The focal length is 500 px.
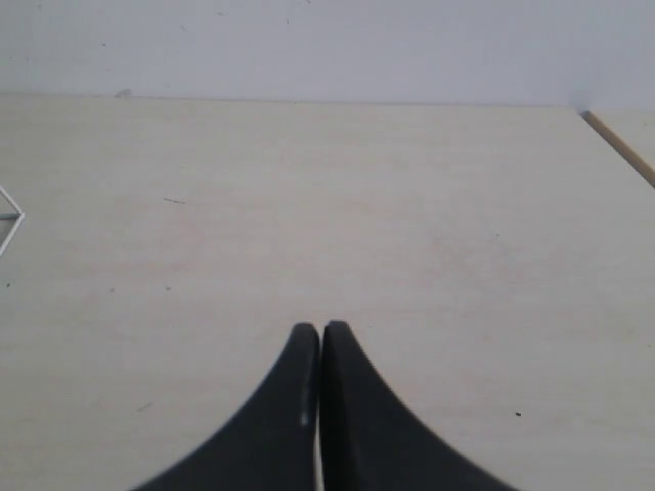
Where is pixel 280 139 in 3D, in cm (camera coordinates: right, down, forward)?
(-5.2, -9.8, 58.0)

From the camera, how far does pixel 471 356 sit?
336mm

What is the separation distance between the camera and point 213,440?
71mm

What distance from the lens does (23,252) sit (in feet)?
1.33

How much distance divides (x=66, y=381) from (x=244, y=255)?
15.3 cm

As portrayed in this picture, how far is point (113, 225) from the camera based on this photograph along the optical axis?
438 mm

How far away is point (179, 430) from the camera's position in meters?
0.29

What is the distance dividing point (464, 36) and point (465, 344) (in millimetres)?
422

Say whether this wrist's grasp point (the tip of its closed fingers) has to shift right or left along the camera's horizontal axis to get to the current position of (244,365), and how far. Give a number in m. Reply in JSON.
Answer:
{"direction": "left", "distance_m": 0.052}

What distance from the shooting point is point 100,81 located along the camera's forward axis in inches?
25.46

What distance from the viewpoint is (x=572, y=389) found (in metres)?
0.32

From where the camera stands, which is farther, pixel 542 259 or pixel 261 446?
pixel 542 259

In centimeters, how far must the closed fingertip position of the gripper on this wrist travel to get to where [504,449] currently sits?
21.4

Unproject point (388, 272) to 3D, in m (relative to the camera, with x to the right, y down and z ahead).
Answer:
(0.049, 0.038, 0.400)

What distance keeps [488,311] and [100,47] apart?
0.54 metres

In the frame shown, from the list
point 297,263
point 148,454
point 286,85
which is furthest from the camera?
point 286,85

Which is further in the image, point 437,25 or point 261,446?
point 437,25

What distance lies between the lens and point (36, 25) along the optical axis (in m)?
0.60

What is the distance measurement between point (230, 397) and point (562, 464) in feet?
0.62

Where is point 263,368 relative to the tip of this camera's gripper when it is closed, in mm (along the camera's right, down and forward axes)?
(-39, 60, 202)

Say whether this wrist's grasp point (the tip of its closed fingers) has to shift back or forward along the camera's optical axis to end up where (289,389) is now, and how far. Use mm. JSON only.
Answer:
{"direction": "back", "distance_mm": 35}

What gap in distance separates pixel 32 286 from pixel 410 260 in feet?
0.95

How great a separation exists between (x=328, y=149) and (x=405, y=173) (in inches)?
3.69

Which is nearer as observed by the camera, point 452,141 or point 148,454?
point 148,454

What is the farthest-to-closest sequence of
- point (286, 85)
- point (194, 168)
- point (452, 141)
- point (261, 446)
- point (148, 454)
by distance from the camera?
point (286, 85)
point (452, 141)
point (194, 168)
point (148, 454)
point (261, 446)

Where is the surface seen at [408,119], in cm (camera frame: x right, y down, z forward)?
(10.5, -13.4, 64.0)

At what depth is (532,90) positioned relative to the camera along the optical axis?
0.67 m
